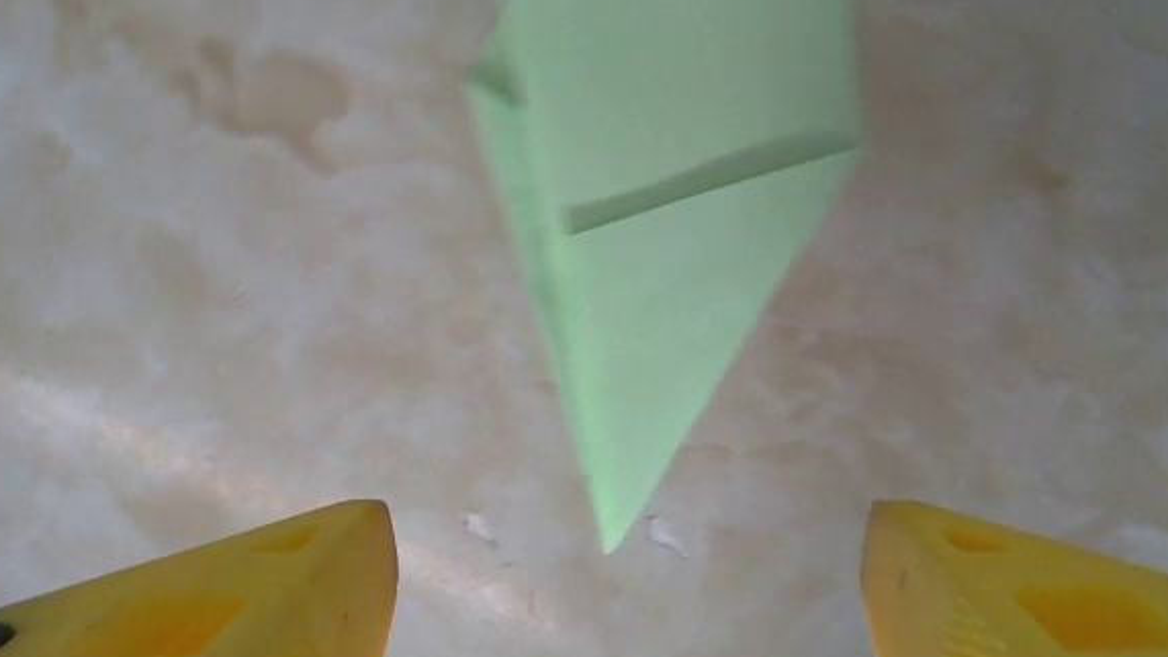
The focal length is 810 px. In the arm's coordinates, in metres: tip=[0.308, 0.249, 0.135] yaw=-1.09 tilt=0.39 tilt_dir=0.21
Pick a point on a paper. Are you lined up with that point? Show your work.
Paper: pixel (663, 91)
Going straight down, the gripper lands at: (574, 330)
Error right in the image: about 0.024 m
Error up in the image: about 0.065 m
Image right, in the arm's axes = (cos(yaw), sin(yaw)) = (cos(-1.09), sin(-1.09)) = (0.462, -0.887)
Image up, in the arm's axes = (-sin(yaw), cos(yaw)) = (0.887, 0.462)
Move = error right * image right + error up * image up = 0.024 * (0.462, -0.887) + 0.065 * (0.887, 0.462) = (0.069, 0.009) m
Target = tip + move = (0.308, 0.249) + (0.069, 0.009) = (0.377, 0.258) m
Distance to move = sqrt(0.069^2 + 0.009^2) = 0.070 m
Lined up (within 0.02 m)? 0.070 >= 0.02, so no
